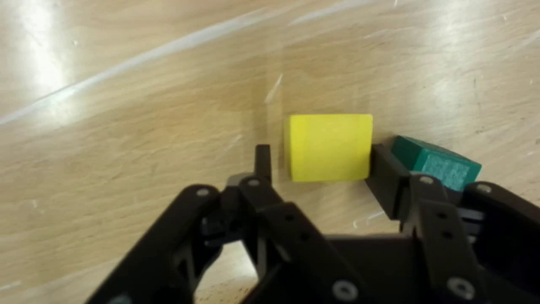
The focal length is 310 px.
Operator: Which of these two is further from the camera: the spot at pixel [159, 42], the spot at pixel [522, 101]? Tell me briefly.
Robot: The spot at pixel [522, 101], I'd say.
Operator: In this picture, how far from the camera is the spot at pixel [68, 191]? Tell me briefly.
Robot: 17.8 centimetres or so.
Operator: At what distance from the camera does the spot at pixel [354, 54] appear? Tell me briefly.
Robot: About 16.7 centimetres.
Operator: Could you estimate how far the spot at pixel [387, 14] is from the camera? Answer in a sentence.
Robot: It's 16.2 centimetres away.
Operator: What's the camera's distance to the spot at pixel [206, 139]? Answer in a sentence.
Robot: It's 17.5 centimetres away.
Operator: From this vantage point, how far off is the spot at pixel [244, 49]? Tell me briefly.
Robot: Somewhere near 16.2 centimetres.
